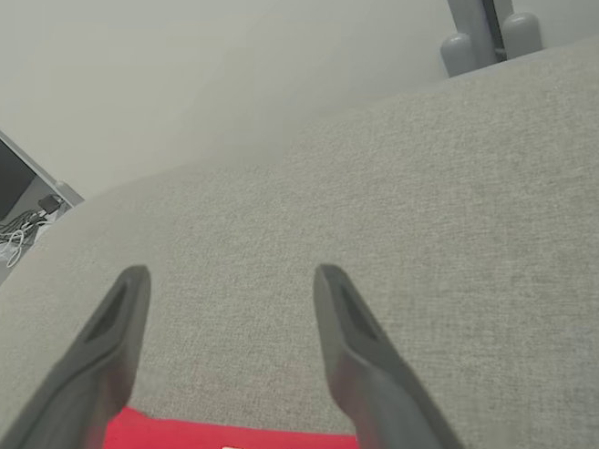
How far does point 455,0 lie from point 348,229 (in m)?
0.461

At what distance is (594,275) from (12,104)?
108.5 cm

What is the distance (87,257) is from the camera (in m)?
0.439

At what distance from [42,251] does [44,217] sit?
53.36 inches

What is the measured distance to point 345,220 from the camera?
0.283 m

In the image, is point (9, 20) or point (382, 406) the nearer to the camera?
point (382, 406)

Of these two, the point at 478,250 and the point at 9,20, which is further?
the point at 9,20

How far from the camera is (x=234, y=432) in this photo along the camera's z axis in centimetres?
19.3

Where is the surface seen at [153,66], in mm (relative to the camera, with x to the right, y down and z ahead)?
(-257, -280, 765)

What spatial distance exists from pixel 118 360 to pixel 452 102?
31.1 cm

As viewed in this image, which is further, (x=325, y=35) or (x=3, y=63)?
(x=3, y=63)

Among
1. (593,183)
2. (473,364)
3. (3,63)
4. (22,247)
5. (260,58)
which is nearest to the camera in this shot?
(473,364)

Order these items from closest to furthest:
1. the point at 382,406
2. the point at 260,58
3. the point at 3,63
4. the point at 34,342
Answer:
the point at 382,406, the point at 34,342, the point at 260,58, the point at 3,63

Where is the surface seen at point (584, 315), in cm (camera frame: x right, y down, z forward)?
(10.5, 3.4, 18.5)

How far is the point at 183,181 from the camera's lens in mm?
453

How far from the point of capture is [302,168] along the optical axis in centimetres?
35.6

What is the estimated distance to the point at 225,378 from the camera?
239 millimetres

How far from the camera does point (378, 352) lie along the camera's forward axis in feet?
0.274

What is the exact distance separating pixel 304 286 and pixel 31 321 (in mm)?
306

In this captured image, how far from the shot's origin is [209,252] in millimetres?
329

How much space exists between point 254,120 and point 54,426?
78.4cm

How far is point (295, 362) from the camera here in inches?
8.91

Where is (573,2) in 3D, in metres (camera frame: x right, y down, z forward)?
(0.313, -0.257, 0.571)
